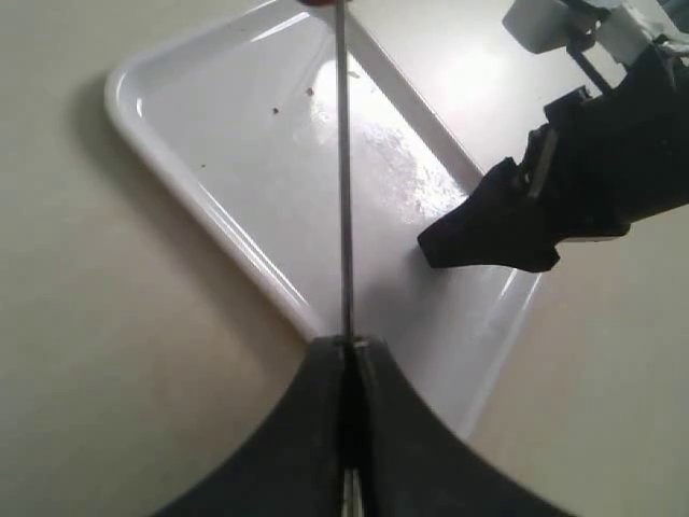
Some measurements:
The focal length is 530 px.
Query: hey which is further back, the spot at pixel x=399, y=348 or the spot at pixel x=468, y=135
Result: Probably the spot at pixel x=468, y=135.
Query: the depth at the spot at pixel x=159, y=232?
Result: 24.6 cm, roughly.
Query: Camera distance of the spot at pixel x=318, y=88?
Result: Close to 33.4 cm.
